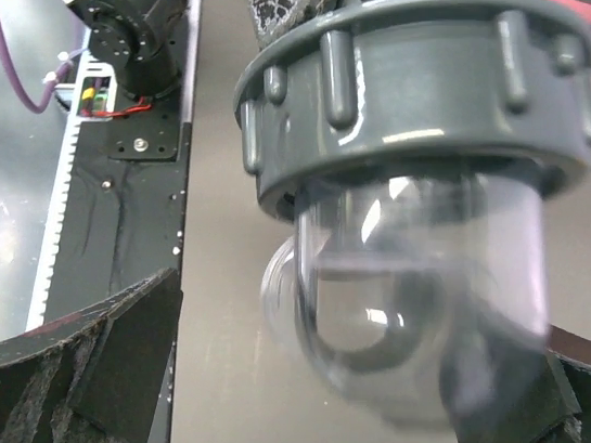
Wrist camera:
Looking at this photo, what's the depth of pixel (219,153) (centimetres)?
It's roughly 45.4cm from the lens.

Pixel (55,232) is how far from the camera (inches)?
That's 16.3in.

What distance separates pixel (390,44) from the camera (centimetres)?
Looks like 6.1cm.

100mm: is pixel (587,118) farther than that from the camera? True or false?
False.

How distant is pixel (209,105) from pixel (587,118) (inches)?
They're about 17.6in apart.

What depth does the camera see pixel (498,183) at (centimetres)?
Maybe 6.5cm.

